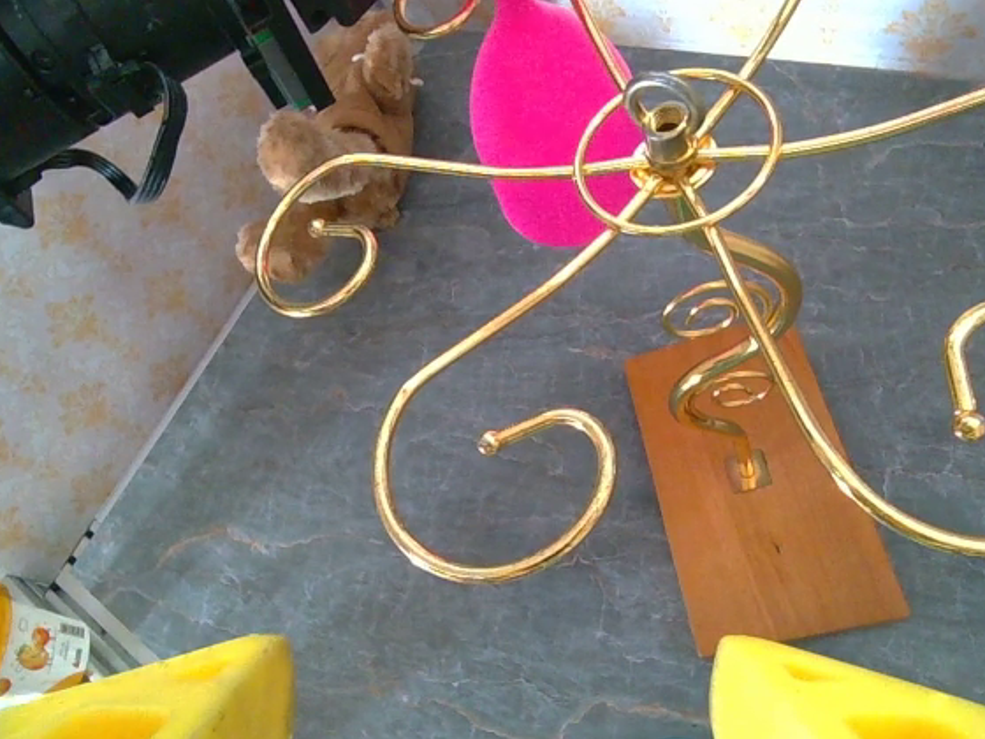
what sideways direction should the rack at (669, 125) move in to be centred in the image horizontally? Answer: left
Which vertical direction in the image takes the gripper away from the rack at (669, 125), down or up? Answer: down
